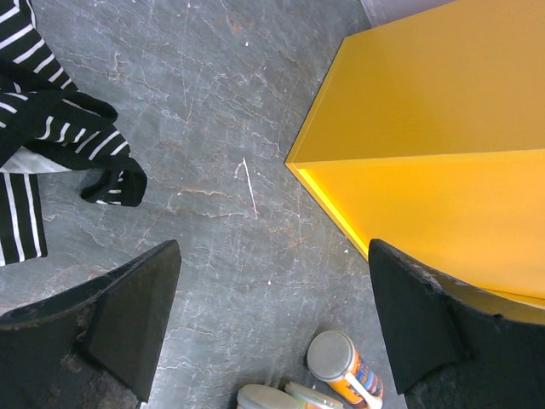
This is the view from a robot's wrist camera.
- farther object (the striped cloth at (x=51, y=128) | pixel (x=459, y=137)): pixel (x=459, y=137)
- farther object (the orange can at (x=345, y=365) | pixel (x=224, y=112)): the orange can at (x=345, y=365)
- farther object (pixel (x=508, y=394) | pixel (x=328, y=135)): pixel (x=328, y=135)
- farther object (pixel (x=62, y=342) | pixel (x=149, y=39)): pixel (x=149, y=39)
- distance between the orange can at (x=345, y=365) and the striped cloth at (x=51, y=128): 40 cm
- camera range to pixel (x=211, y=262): 33 cm
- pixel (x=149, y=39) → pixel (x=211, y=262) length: 21 cm
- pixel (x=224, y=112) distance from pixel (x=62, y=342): 29 cm
